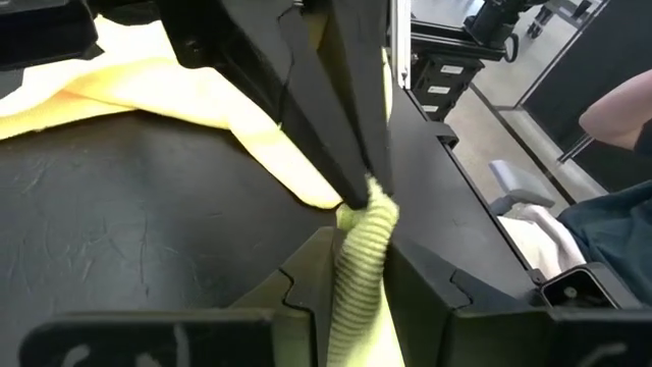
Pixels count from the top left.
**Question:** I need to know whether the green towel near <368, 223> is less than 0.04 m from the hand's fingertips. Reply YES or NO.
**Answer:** YES

